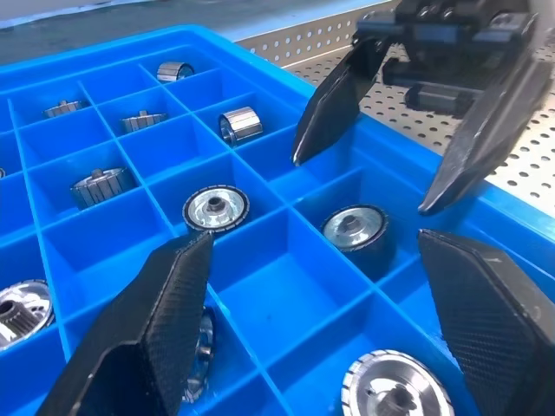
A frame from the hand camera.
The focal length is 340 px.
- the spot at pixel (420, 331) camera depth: 0.13 m.
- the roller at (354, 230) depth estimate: 0.17 m.
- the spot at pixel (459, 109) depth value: 0.16 m.
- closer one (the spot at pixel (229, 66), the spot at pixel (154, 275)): The spot at pixel (154, 275).
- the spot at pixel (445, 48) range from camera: 0.15 m.
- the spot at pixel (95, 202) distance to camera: 0.20 m.
